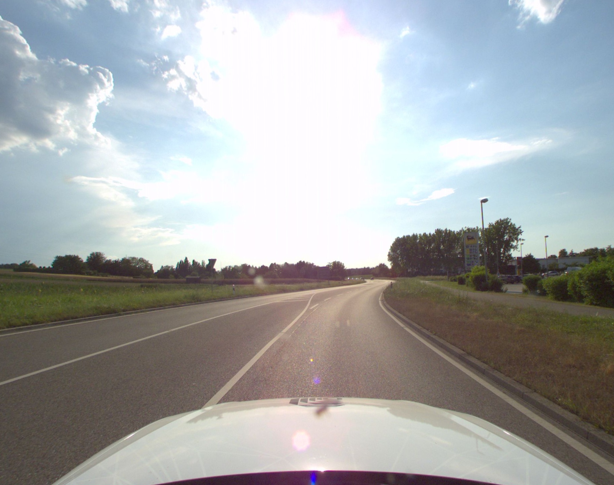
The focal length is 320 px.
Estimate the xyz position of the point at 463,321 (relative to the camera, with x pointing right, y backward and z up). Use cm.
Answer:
(465, -936, -233)

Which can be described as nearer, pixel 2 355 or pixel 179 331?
pixel 2 355

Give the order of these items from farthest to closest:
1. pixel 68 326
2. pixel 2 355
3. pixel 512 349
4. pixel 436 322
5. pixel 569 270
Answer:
pixel 569 270
pixel 68 326
pixel 436 322
pixel 2 355
pixel 512 349

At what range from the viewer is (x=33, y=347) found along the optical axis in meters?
7.08

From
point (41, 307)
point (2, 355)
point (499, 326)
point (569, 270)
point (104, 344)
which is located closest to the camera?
point (2, 355)

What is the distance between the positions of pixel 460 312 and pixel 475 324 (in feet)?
7.82

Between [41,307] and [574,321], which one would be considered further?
[41,307]

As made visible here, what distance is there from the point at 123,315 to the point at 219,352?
30.2 feet

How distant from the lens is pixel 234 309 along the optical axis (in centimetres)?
1580

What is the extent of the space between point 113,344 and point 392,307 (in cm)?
1113

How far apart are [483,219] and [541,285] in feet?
34.7

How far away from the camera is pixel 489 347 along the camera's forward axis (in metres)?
5.80

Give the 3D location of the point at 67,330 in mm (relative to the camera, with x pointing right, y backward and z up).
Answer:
(-7156, -9543, -2612)

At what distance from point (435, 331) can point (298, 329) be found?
12.8 feet

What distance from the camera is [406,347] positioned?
6.84m

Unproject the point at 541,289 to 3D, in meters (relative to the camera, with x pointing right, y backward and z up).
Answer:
(14.25, -19.18, -2.84)

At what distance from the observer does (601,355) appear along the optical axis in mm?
4911

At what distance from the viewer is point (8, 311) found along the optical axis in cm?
1018

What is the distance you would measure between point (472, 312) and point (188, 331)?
31.9 feet

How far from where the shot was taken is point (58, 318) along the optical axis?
429 inches

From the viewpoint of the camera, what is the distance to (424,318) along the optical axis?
9.66m

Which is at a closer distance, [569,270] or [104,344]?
[104,344]

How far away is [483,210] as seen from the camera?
2893cm
